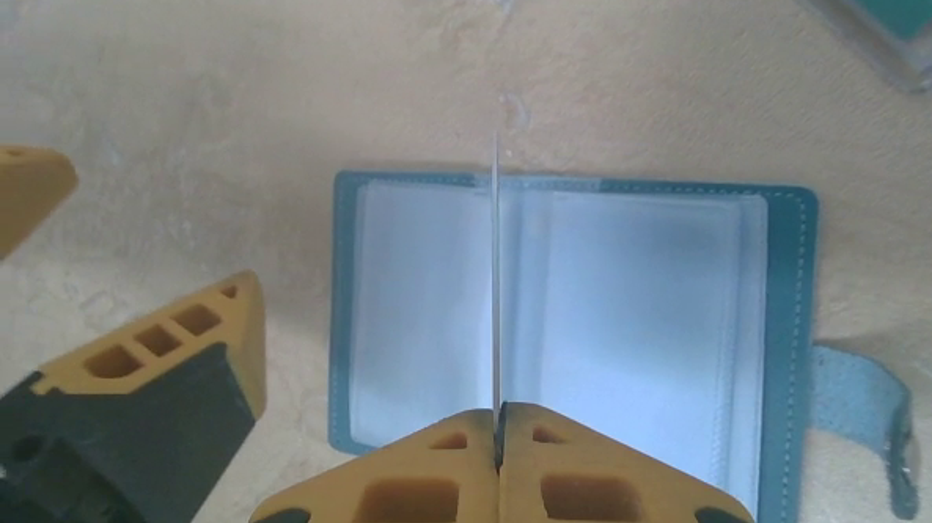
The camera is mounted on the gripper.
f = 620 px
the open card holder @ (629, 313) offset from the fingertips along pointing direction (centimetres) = 8.1
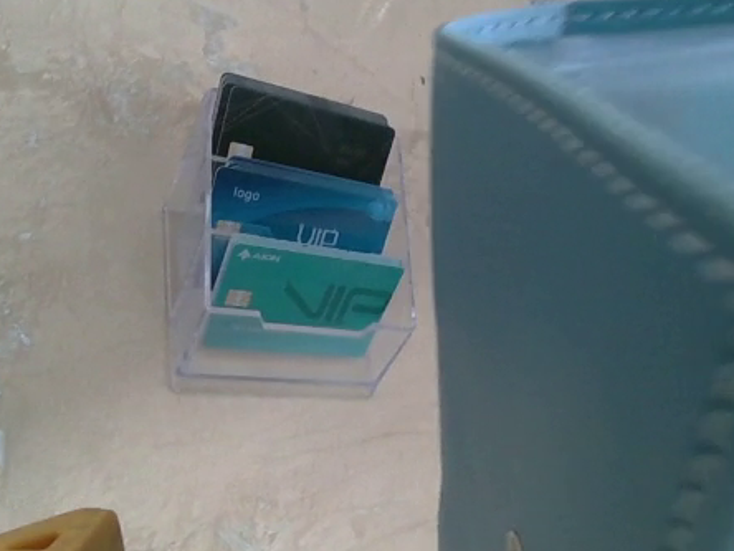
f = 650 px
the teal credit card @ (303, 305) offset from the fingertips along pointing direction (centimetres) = 19.2
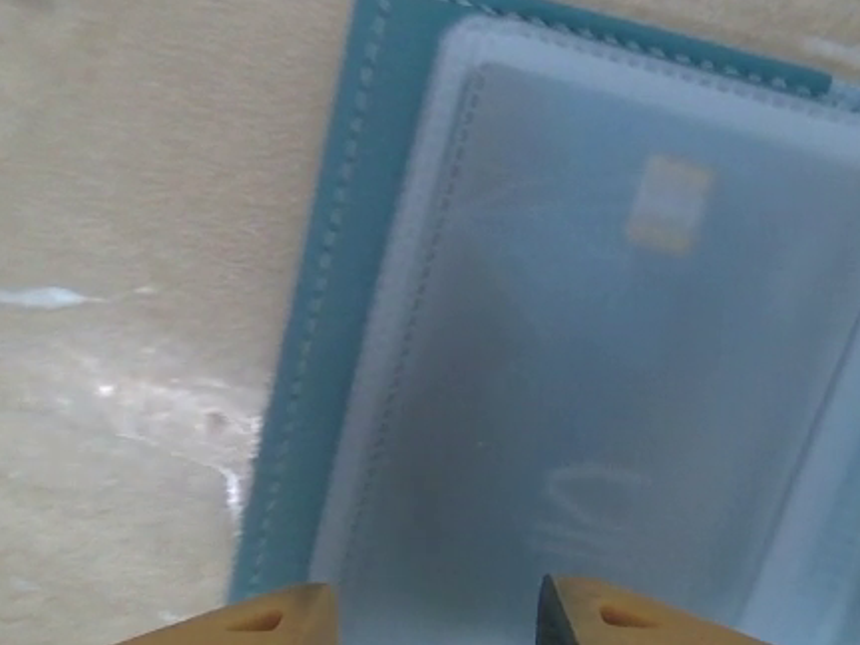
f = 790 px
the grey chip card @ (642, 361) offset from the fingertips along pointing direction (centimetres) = 2.0
